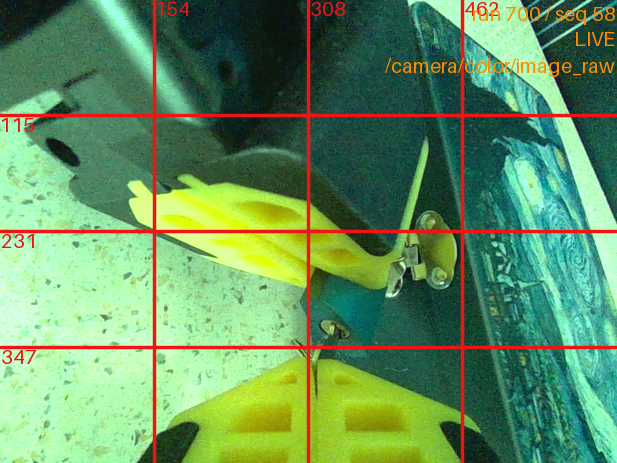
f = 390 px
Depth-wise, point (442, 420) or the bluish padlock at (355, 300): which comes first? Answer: That would be point (442, 420).
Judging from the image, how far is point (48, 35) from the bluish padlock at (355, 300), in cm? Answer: Roughly 7.5 cm in a straight line.
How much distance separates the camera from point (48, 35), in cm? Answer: Roughly 3.8 cm from the viewpoint.
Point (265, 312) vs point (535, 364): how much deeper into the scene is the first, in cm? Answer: Roughly 4.0 cm.
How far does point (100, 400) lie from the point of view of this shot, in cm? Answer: Depth: 12.0 cm.
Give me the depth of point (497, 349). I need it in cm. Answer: It's roughly 10.9 cm from the lens.
